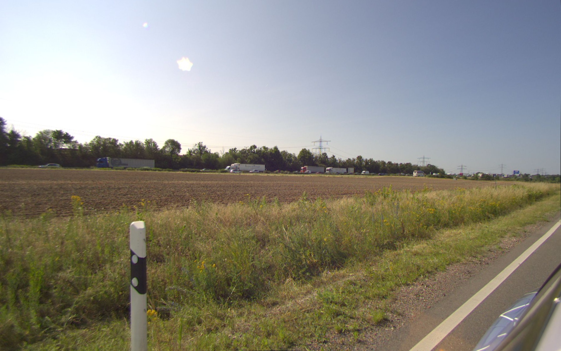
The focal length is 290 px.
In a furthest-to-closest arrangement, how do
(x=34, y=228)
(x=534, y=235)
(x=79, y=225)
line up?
(x=534, y=235)
(x=79, y=225)
(x=34, y=228)

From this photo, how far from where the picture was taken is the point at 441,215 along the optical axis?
9079 mm

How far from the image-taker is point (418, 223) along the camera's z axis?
26.2ft

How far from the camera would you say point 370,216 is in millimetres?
7574

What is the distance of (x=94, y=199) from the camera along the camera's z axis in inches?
399

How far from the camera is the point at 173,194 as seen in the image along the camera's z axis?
40.8 ft

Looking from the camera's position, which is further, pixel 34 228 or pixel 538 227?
pixel 538 227

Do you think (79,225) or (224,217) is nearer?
(79,225)

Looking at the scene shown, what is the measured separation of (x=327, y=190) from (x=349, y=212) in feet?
36.1

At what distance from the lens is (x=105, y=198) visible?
1073 centimetres

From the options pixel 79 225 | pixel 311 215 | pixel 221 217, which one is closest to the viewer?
pixel 79 225

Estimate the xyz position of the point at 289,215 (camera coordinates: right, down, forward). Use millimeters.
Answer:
(306, 1003, 6957)

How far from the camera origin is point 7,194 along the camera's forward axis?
10625 millimetres

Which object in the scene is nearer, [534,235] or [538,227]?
[534,235]

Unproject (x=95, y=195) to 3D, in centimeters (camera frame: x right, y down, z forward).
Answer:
(-719, 88, 1151)

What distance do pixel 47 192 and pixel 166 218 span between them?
30.1ft

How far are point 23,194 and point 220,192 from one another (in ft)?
25.0

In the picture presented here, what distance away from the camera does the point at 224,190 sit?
51.4ft

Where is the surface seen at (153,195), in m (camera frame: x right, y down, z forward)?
(-5.14, 0.93, 12.10)

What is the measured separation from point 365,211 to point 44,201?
10302 mm

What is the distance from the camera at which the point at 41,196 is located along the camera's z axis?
10.7m

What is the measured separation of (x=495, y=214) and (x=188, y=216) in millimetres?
12639

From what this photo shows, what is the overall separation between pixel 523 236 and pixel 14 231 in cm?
1081
